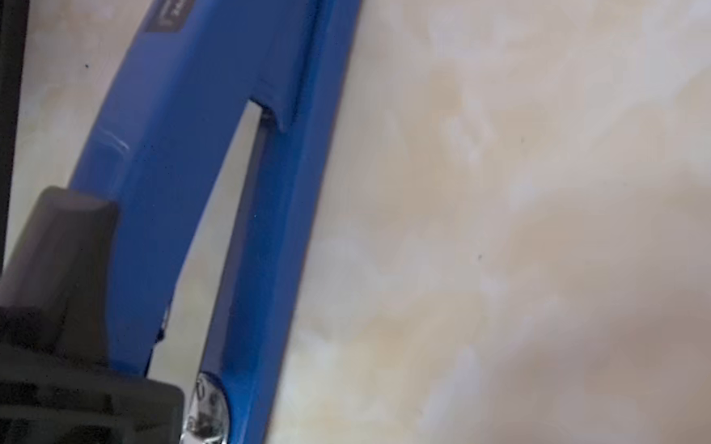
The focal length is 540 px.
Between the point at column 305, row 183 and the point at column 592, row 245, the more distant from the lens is the point at column 305, row 183.
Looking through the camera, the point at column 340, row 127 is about 17 centimetres away.
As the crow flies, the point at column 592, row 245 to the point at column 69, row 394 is 12 centimetres.
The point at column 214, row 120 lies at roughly 14 centimetres from the camera.
